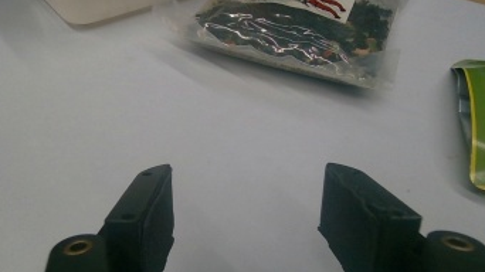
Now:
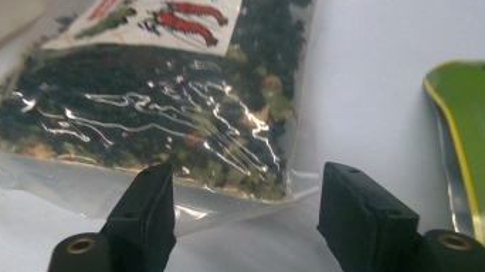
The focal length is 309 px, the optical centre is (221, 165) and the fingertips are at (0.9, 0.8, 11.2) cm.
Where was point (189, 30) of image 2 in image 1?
[324, 8]
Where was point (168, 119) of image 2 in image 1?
[315, 41]
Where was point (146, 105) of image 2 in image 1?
[304, 32]
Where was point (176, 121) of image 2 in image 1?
[320, 42]
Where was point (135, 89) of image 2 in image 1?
[298, 25]
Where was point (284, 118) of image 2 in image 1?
[377, 55]
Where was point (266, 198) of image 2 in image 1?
[366, 84]
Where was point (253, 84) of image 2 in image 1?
[360, 38]
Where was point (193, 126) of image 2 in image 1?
[329, 47]
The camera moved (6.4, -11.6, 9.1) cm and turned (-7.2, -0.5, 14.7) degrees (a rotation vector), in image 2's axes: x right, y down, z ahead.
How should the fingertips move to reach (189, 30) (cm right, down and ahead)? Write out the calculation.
In image 1: (324, 8)
Lens distortion: small
Corrected for the turn = (324, 8) rotated by (7.2, 0.5, -14.7) degrees = (283, -69)
Shift in y = -69 - 30 = -99 px
Pixels from centre = -69 - 165 = -234 px
Depth = (focal length * move down - pixels from centre * move ahead) / shift = (309 * (-11.6) - (-234) * 9.1) / (-99) = (-3584.4 - (-2129.4)) / (-99) = -1455 / (-99) = 14.7 cm
Right of the camera = (x - centre x) * depth / focal length = (189 - 221) * 14.7 / 309 = -1.5 cm
Down from the camera = (y - centre y) * depth / focal length = (30 - 165) * 14.7 / 309 = -6.4 cm
From the fingertips = (right, down, depth) - fingertips = (-1.5, -6.4, 14.7) - (0.9, 0.8, 11.2) = (-2.4, -7.2, 3.5) cm
Would the fingertips close on that exact spot? no
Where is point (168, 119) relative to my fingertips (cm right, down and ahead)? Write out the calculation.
In image 1: (315, 41)
Lens distortion: small
Corrected for the turn = (315, 41) rotated by (7.2, 0.5, -14.7) degrees = (282, -29)
Shift in y = -29 - 119 = -148 px
Pixels from centre = -29 - 165 = -194 px
Depth = (focal length * move down - pixels from centre * move ahead) / shift = (309 * (-11.6) - (-194) * 9.1) / (-148) = (-3584.4 - (-1765.4)) / (-148) = -1819 / (-148) = 12.3 cm
Right of the camera = (x - centre x) * depth / focal length = (168 - 221) * 12.3 / 309 = -2.1 cm
Down from the camera = (y - centre y) * depth / focal length = (119 - 165) * 12.3 / 309 = -1.8 cm
From the fingertips = (right, down, depth) - fingertips = (-2.1, -1.8, 12.3) - (0.9, 0.8, 11.2) = (-3.0, -2.6, 1.1) cm
Would the fingertips close on that exact spot? no
